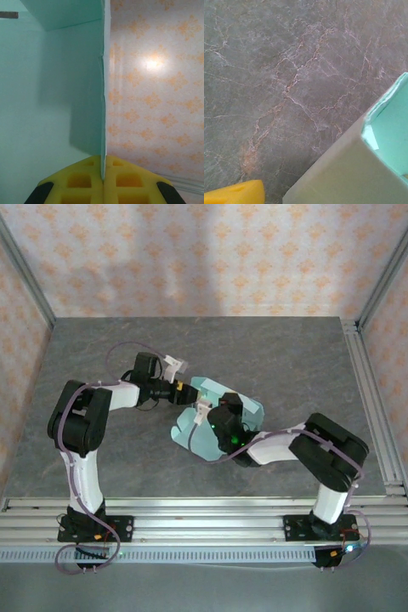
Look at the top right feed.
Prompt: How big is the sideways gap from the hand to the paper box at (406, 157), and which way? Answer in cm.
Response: It comes to 3.1 cm to the right.

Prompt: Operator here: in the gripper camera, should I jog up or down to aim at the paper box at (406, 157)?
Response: That's a move up.

